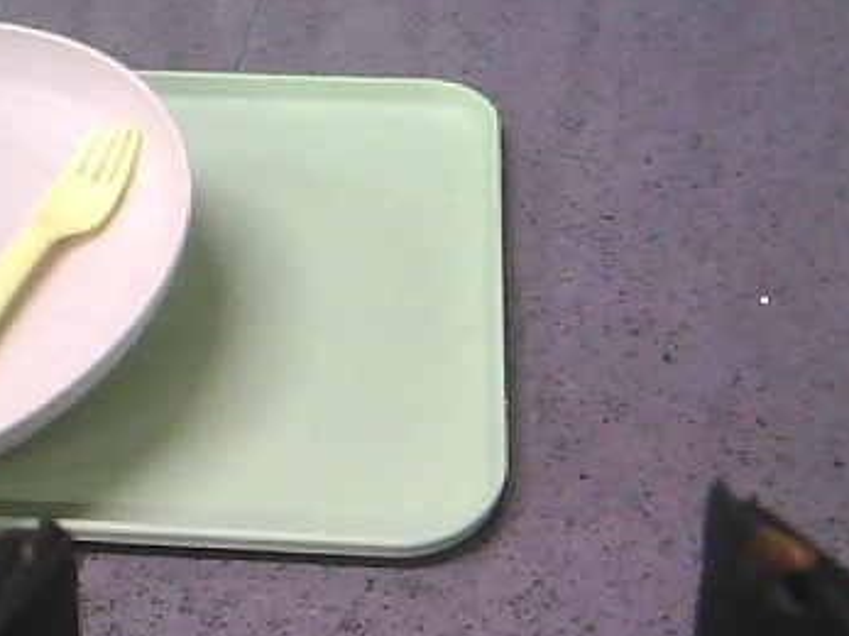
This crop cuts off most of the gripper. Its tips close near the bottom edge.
1. Relative to my fingertips, how far to the side is the green tray located at (307, 402), in cm? No need to be exact. Tell me briefly.
2 centimetres to the left, more or less.
2. How far in front of the end effector tip, along its axis, is the green tray located at (307, 402), in cm? No need to be exact. Tell me briefly.
Around 27 centimetres forward.
